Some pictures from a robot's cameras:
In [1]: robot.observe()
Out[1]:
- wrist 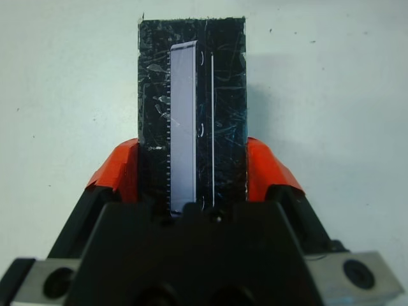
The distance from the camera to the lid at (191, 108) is 4in.
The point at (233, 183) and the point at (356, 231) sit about 3in from each other.
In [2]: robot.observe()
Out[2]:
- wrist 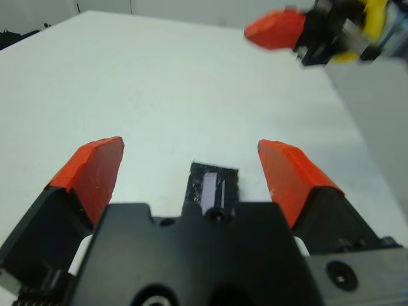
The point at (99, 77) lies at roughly 15in from the camera.
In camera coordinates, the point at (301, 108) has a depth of 15in.
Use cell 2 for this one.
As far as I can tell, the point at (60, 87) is 14in from the camera.
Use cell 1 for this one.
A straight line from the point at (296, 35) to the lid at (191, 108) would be 4in long.
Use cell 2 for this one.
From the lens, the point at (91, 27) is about 23in away.
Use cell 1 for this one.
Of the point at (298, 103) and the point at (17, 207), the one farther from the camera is the point at (17, 207).
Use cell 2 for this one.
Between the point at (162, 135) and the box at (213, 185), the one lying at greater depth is the point at (162, 135).
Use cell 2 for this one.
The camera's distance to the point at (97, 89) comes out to 14in.
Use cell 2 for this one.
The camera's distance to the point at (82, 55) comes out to 18in.
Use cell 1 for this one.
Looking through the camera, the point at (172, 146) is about 4in away.
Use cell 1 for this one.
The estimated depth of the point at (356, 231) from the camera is 4in.
